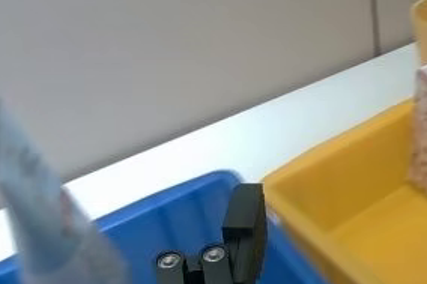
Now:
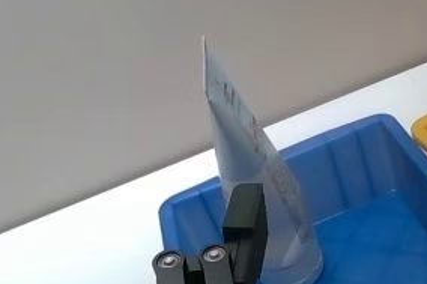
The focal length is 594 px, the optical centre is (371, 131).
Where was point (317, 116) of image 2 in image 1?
[148, 163]
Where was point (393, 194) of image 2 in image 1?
hidden
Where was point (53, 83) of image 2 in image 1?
out of view
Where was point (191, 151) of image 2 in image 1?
out of view
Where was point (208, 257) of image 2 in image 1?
on the gripper
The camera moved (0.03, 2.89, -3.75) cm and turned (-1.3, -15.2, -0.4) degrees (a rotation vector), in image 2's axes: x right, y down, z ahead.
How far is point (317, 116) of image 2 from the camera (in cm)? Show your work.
Match in image 1: (148, 163)
Lens distortion: small
Corrected for the turn = (148, 163) rotated by (1.3, 15.2, 0.4) degrees = (315, 147)
Parallax in y = 147 − 116 = 31 px
Pixels from centre = 147 − 131 = 16 px
Depth = (focal length × move down − pixels from centre × move ahead) / parallax = (594 × 2.89 − 16 × (-3.75)) / 31 = (1716.66 − (-60)) / 31 = 1776.66 / 31 = 57.3 cm
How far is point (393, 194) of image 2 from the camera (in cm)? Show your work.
Match in image 1: hidden, so can't triangulate
Depth ≈ 44.1 cm
